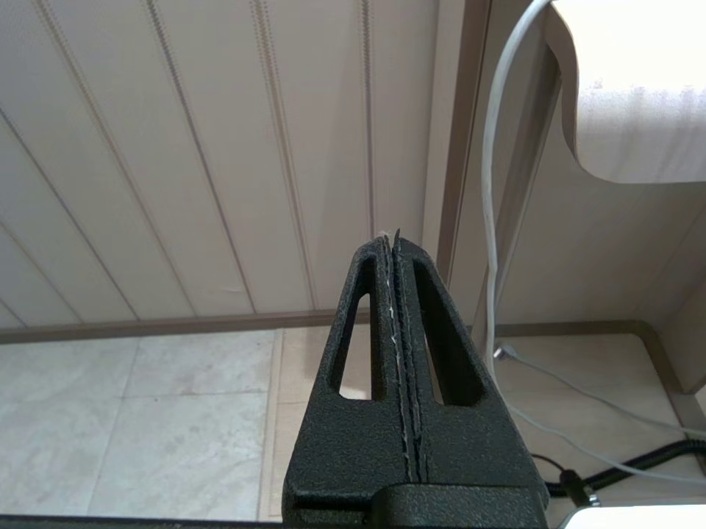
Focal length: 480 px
How far is the point at column 298, row 241 from me, looking through this camera?
Options: 172 millimetres | 529 millimetres | 927 millimetres | 302 millimetres
927 millimetres
Check whether the point at column 462, row 156 lies at a greater depth than the point at column 592, row 400.
Options: Yes | No
No
what is distance of the point at column 101, row 185 to the camera
Options: 4244 millimetres | 1407 millimetres | 2444 millimetres | 810 millimetres
810 millimetres
Compute the norm of the vector from the point at column 33, row 377 to the point at column 298, row 241.
Options: 1049 millimetres | 440 millimetres | 1620 millimetres | 679 millimetres
679 millimetres
